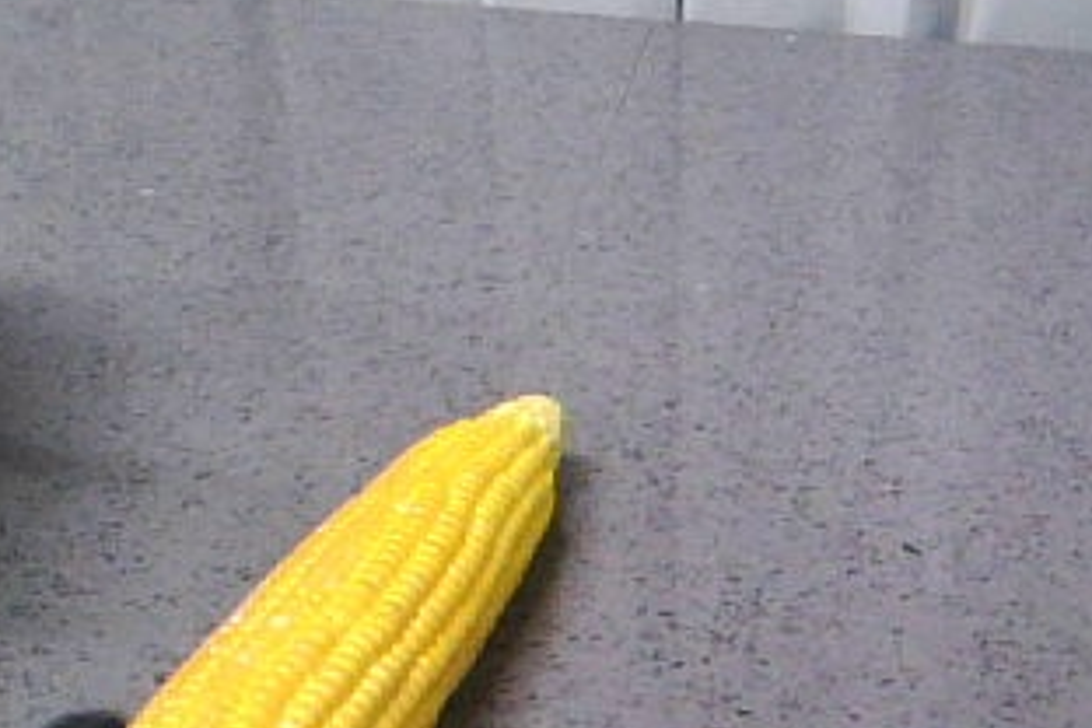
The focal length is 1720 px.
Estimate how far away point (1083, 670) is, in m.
0.431
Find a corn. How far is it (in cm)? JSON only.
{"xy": [306, 705], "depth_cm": 35.0}
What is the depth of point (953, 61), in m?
0.749
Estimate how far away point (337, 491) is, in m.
0.482
